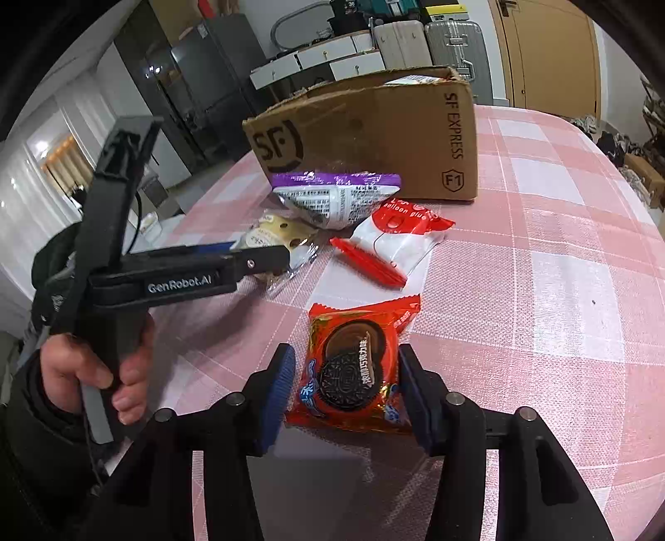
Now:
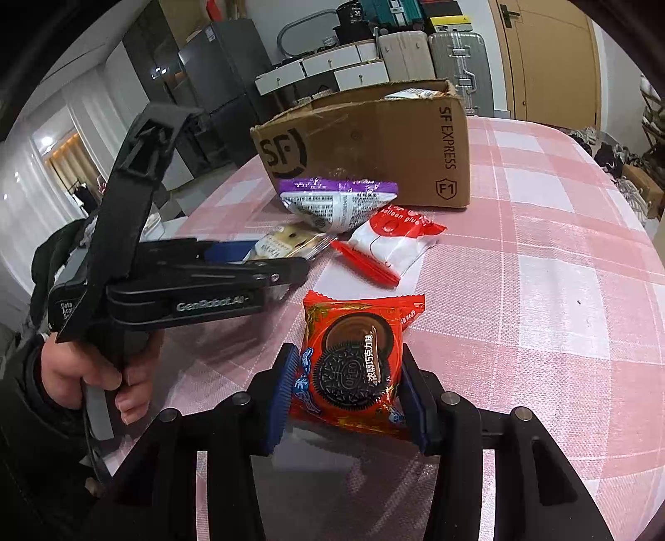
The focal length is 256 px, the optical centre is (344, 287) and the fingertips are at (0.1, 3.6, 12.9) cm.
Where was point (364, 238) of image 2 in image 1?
[366, 235]
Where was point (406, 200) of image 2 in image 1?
[410, 193]
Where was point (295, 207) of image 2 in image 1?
[291, 202]
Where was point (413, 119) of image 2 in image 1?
[416, 106]
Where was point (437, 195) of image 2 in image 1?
[443, 187]
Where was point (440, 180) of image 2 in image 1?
[447, 171]
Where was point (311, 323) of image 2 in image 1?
[314, 335]
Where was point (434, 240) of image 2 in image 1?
[441, 236]
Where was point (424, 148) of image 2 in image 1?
[431, 136]
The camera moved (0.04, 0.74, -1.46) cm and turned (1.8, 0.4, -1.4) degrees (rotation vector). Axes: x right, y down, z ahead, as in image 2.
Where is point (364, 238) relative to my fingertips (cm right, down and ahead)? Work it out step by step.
Match in image 1: (366, 235)
Lens distortion: small
Without the rotation = (366, 235) rotated by (-1.8, -0.4, 1.4) degrees = (365, 244)
Parallax in y = 244 - 238 = 6 px, too small to triangulate
Depth ≈ 20.3 cm
Right of the camera = (x - centre x) · depth / focal length = (364 - 344) · 20.3 / 256 = 1.6 cm
Down from the camera = (y - centre y) · depth / focal length = (238 - 287) · 20.3 / 256 = -3.9 cm
Offset = (right, down, depth) - fingertips = (1.6, -3.9, 20.3) - (0.1, 3.6, 12.9) = (1.5, -7.5, 7.4) cm
Between the fingers? no
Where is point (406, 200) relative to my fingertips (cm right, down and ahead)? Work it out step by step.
Match in image 1: (410, 193)
Lens distortion: small
Without the rotation = (410, 193) rotated by (-1.8, -0.4, 1.4) degrees = (410, 204)
Parallax in x = 410 - 406 = 4 px, too small to triangulate
Depth ≈ 24.0 cm
Right of the camera ≈ 6.3 cm
Down from the camera ≈ -8.7 cm
Offset = (right, down, depth) - fingertips = (6.3, -8.7, 24.0) - (0.1, 3.6, 12.9) = (6.2, -12.3, 11.1) cm
Between the fingers? no
